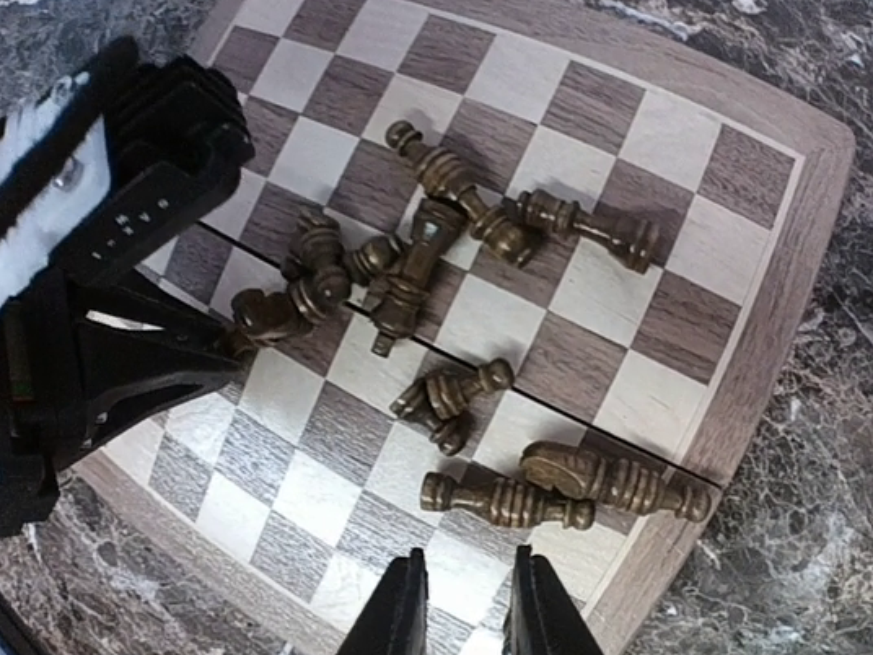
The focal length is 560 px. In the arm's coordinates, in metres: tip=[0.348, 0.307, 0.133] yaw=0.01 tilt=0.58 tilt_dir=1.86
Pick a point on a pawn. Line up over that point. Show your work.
Pawn: pixel (505, 502)
Going straight down, the gripper lands at: (512, 484)
Gap right in the image ~ -0.002 m
Gap up in the image ~ -0.006 m
Image right, in the arm's axes = (cos(yaw), sin(yaw)) = (cos(0.01), sin(0.01)) = (1.000, 0.010)
Image up, in the arm's axes = (-sin(yaw), cos(yaw)) = (-0.010, 1.000)
Move = gap right * image right + gap up * image up = -0.002 * (1.000, 0.010) + (-0.006) * (-0.010, 1.000) = (-0.002, -0.006) m
New position = tip + move = (0.348, 0.307) + (-0.002, -0.006) = (0.346, 0.301) m
Length of the move = sqrt((-0.002)**2 + (-0.006)**2) = 0.006 m
Lined up to begin with (within 0.02 m)? 0.006 < 0.02, so yes
